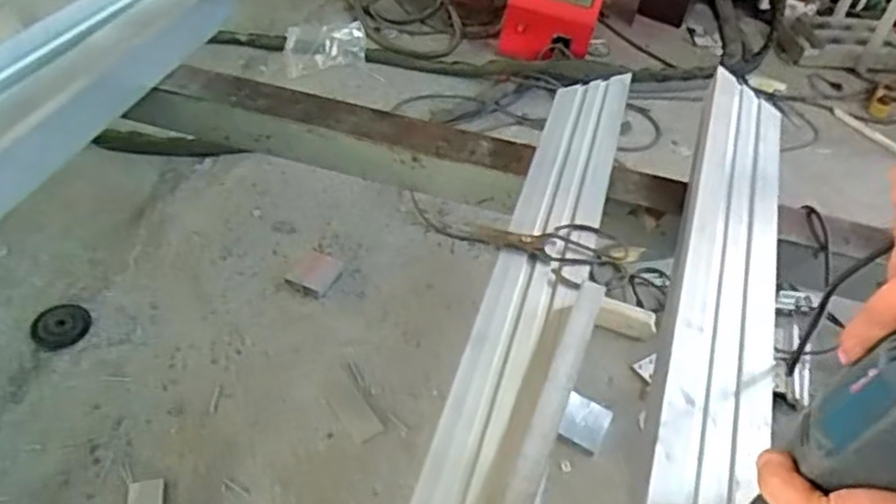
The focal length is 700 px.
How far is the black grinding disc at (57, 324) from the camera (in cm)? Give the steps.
Endpoints: (30, 326), (91, 326)
Real size ≈ 11.1 cm
Apparent size = 91 - 30 = 61 px
Depth = focal length × real size / apparent size = 700 × 11.1 / 61 = 127.4 cm
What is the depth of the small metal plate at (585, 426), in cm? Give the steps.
Endpoints: (564, 411), (605, 433)
Real size ≈ 8.0 cm
Apparent size = √((605 - 564)² + (433 - 411)²) = 47 px
Depth = focal length × real size / apparent size = 700 × 8.0 / 47 = 119.1 cm
